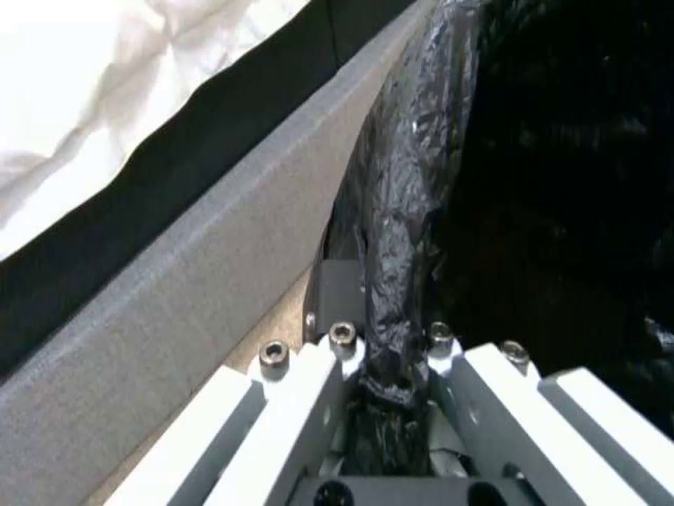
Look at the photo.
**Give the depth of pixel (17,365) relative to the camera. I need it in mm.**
around 307 mm

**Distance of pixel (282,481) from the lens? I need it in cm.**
around 6.3 cm

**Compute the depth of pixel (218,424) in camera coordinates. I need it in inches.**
around 2.8 in

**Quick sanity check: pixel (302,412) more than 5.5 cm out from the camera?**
yes

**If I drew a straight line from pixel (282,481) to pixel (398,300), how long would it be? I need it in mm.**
around 46 mm

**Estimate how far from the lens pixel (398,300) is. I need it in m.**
around 0.093 m

